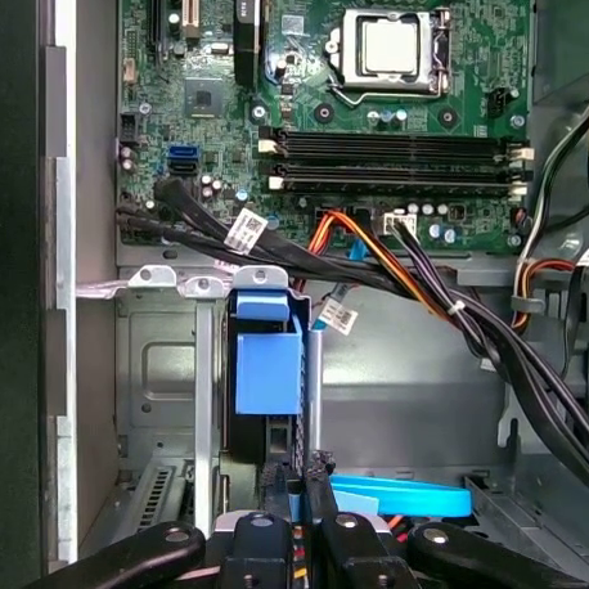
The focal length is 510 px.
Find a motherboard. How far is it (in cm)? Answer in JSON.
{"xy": [299, 94], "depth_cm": 30.1}
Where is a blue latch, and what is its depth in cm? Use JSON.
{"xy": [408, 498], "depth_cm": 18.8}
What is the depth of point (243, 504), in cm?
17.3
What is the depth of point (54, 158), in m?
0.146
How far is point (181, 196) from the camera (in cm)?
24.7
